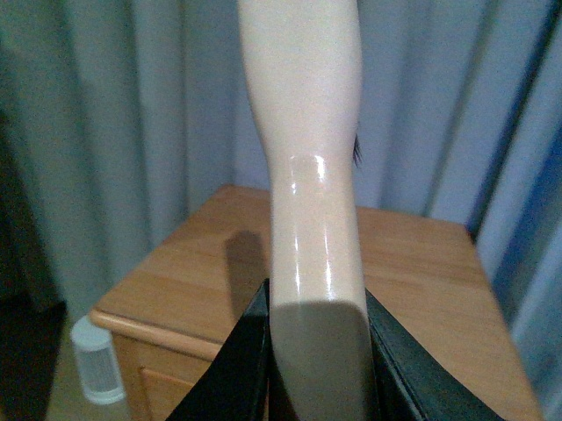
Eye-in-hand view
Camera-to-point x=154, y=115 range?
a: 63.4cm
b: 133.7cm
a
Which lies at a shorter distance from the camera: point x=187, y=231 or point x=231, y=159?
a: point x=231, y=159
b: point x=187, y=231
b
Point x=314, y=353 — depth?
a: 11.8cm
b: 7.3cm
b
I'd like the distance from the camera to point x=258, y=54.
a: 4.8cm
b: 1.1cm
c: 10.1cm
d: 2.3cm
c
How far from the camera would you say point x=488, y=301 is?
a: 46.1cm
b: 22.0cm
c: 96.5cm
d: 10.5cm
a
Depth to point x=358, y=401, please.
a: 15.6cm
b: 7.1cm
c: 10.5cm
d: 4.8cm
b
